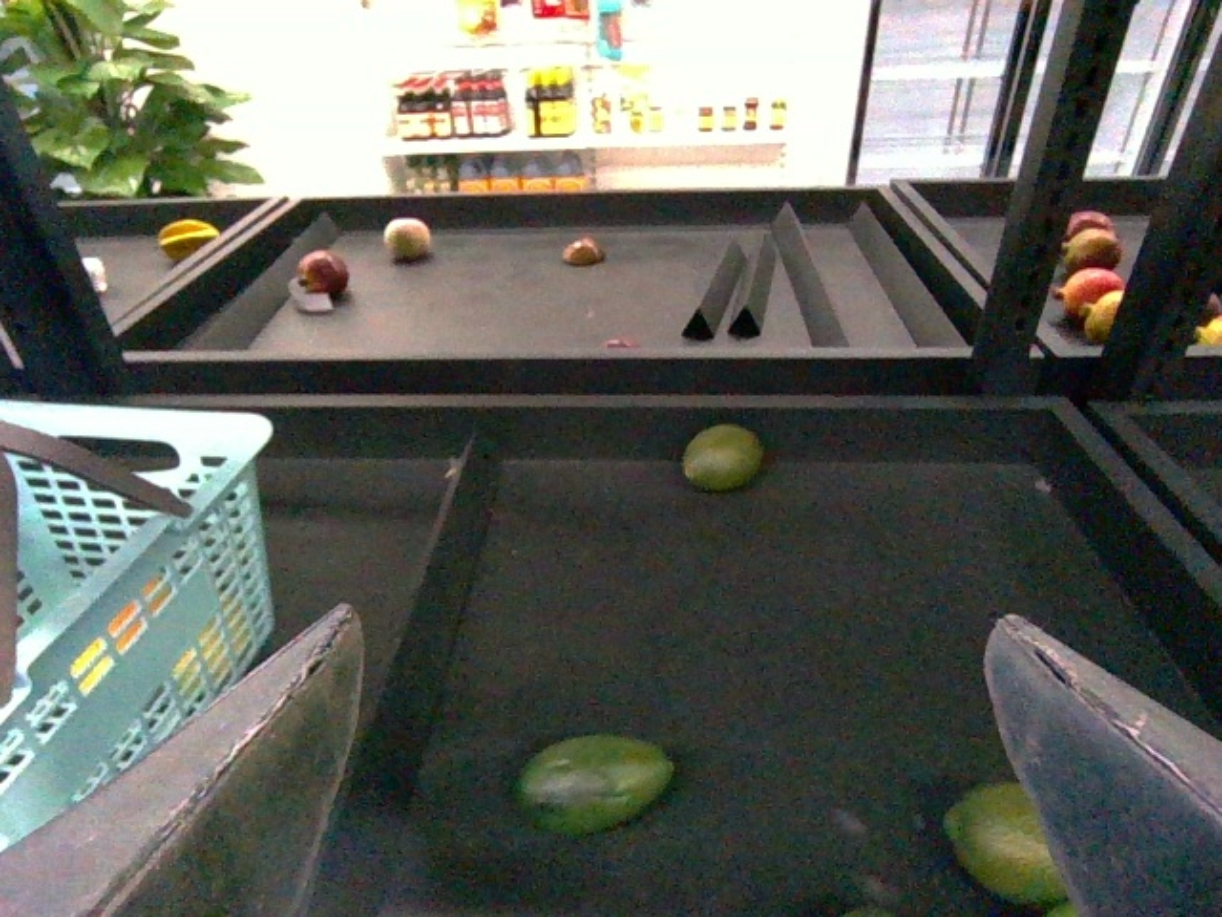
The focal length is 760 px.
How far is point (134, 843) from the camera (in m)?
0.061
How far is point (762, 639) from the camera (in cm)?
63.3
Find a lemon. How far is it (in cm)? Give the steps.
Position in the image: (722, 457)
Edge pixels: (684, 457), (762, 457)
Span in the image = 762 - 684 = 78 px
Physical span ≈ 8.2 cm
Depth = focal length * physical span / span in the image = 760 * 8.2 / 78 = 79.9 cm
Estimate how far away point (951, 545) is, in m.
0.723
